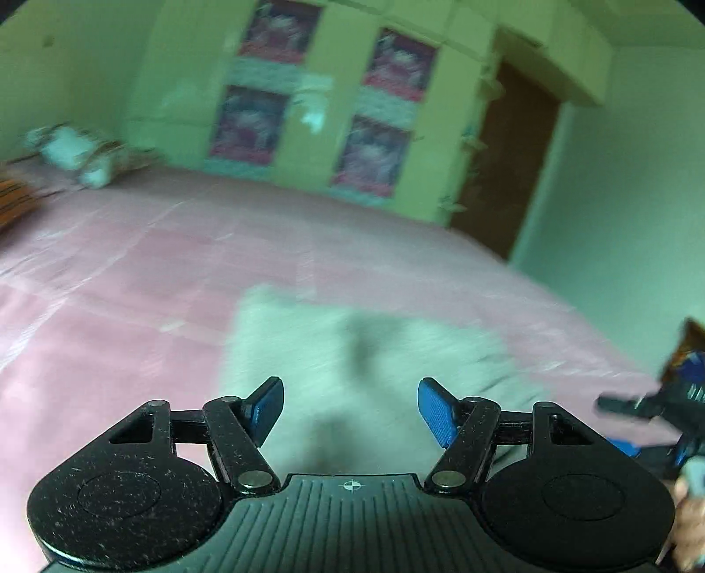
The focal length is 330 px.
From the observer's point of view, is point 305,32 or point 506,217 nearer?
point 305,32

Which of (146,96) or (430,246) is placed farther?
(146,96)

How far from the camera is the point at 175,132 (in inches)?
60.00

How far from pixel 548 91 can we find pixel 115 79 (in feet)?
11.009

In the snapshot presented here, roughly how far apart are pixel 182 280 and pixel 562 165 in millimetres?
3278

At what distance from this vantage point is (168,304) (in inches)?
13.91

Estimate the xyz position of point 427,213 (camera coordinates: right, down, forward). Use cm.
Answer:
(52.4, -59.4, 208.4)

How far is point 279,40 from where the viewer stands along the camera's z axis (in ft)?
4.532

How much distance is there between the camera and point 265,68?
1.459 metres

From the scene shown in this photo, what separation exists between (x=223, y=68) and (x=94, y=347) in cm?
184.7

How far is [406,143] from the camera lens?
1834 mm

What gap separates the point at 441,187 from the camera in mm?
2013

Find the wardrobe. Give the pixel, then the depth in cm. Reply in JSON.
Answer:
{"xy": [317, 110], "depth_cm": 164.8}

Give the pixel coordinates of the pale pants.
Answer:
[352, 362]

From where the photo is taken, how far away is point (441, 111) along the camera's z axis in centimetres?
176.1

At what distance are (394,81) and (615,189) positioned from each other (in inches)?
75.91

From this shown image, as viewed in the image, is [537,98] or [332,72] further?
[537,98]

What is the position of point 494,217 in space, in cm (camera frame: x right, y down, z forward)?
(134.1, -77.8, 274.0)

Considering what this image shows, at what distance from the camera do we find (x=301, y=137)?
67.31 inches
